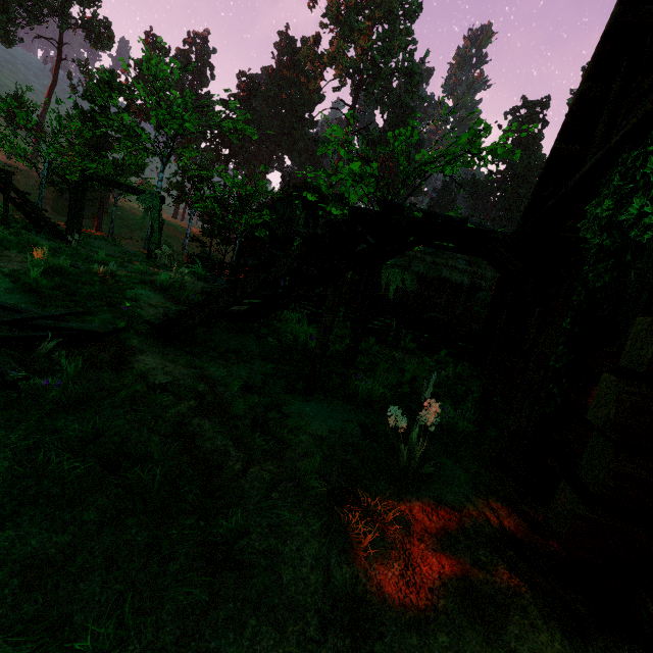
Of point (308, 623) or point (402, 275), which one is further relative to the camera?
point (402, 275)

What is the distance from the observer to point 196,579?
1653 millimetres

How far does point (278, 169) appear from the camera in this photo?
65.6m

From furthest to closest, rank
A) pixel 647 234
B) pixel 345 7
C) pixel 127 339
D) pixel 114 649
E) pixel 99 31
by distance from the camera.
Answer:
pixel 345 7 → pixel 99 31 → pixel 127 339 → pixel 647 234 → pixel 114 649

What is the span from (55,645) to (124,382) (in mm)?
1839

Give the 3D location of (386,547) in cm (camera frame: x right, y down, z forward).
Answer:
(38, 140, 207)

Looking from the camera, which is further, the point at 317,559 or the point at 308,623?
the point at 317,559

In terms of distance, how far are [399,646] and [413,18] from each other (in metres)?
64.1

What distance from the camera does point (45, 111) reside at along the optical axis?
40875 mm

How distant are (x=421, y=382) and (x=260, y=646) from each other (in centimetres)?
427

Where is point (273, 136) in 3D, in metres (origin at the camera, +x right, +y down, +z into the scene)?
(-9.09, -32.93, 56.50)

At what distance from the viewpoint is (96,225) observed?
1261 inches

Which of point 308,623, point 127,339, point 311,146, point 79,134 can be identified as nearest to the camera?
point 308,623

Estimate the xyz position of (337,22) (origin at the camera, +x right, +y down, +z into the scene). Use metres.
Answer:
(1.55, -43.90, 47.22)

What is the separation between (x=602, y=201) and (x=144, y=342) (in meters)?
5.80

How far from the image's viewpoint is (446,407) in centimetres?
387

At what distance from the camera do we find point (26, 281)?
5.47 metres

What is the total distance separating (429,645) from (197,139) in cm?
5853

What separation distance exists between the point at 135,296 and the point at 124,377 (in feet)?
14.2

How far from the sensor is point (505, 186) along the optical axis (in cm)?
5391

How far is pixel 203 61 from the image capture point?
2137 inches

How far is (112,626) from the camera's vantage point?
1.43m

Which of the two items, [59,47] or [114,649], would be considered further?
[59,47]
